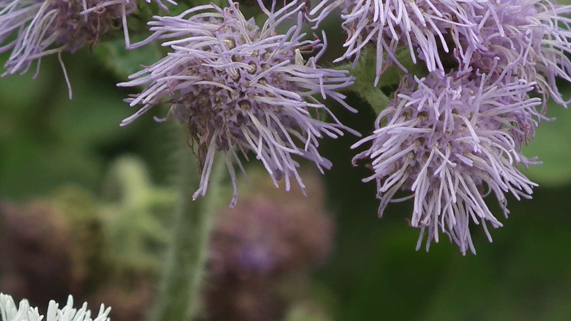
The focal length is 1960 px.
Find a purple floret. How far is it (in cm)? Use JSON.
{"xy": [244, 88], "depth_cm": 11.2}
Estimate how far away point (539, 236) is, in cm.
17.8
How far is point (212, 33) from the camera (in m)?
0.114
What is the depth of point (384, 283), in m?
0.173
